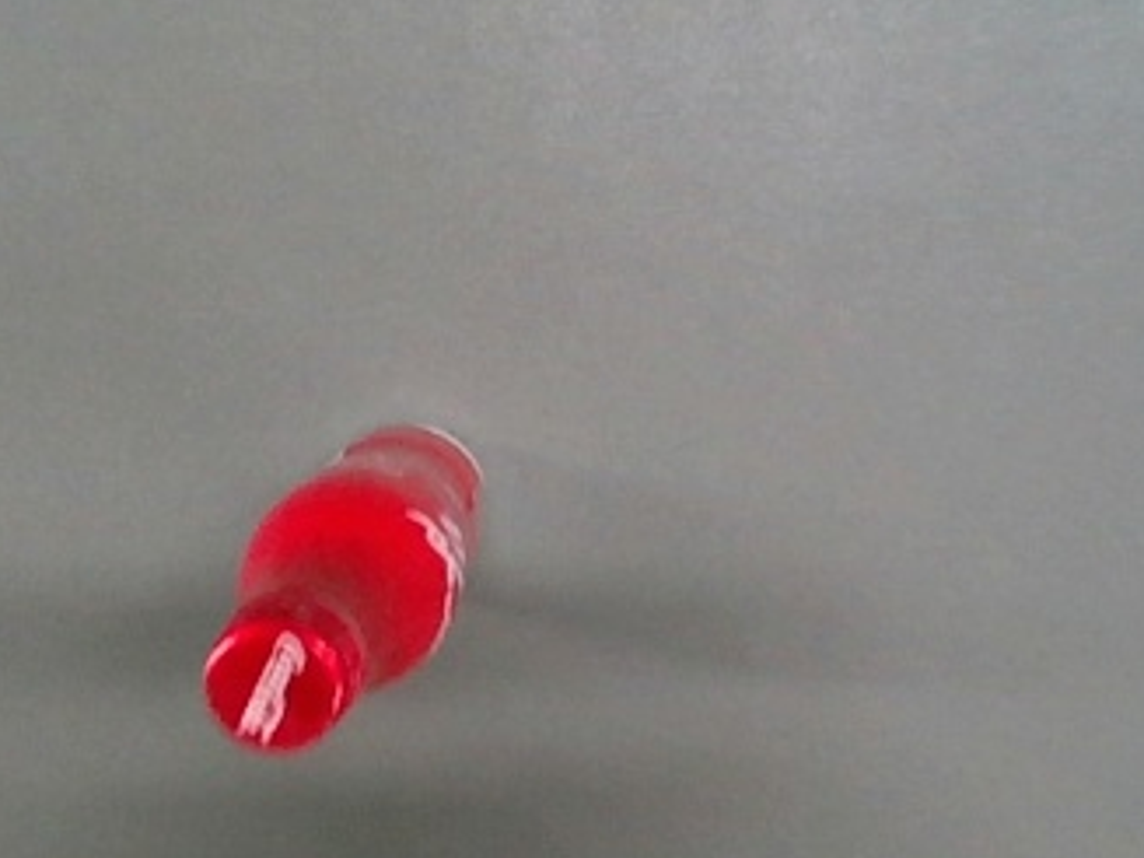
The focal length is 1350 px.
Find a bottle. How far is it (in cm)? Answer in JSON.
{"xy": [351, 576], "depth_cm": 28.6}
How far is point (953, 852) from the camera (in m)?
0.450
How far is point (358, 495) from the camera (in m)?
0.317
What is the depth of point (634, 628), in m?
0.434
